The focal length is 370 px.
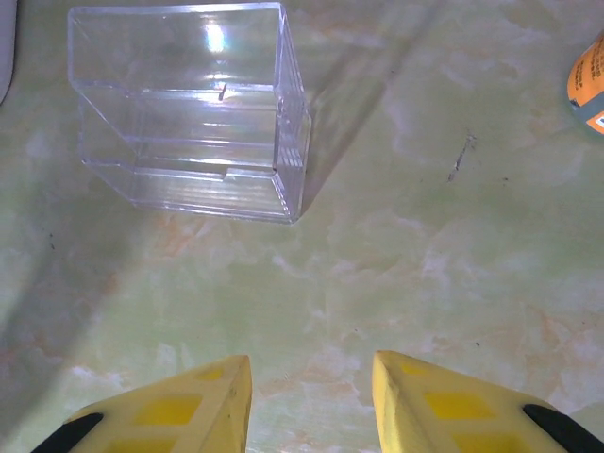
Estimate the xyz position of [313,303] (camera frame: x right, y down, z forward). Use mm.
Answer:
(5, 41, 196)

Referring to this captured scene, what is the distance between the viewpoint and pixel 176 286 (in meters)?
0.21

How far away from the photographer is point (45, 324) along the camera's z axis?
9.10 inches

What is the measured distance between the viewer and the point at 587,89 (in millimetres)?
158

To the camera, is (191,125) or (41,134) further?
(41,134)

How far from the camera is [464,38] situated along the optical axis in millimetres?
189

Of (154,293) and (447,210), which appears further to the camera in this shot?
(154,293)

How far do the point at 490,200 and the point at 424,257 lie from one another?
43mm

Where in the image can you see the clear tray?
[288,113]

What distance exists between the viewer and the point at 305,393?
19.4 cm

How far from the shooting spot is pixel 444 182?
186 millimetres

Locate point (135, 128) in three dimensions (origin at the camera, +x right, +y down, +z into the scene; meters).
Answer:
(-0.104, -0.061, 0.226)

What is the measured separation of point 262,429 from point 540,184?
0.626 ft

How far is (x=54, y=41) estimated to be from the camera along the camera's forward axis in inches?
9.59

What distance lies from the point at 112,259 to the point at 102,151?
2.66 inches

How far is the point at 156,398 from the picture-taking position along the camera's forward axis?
0.232 feet

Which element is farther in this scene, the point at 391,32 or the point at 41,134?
the point at 41,134

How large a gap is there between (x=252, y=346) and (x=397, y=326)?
7.9 centimetres
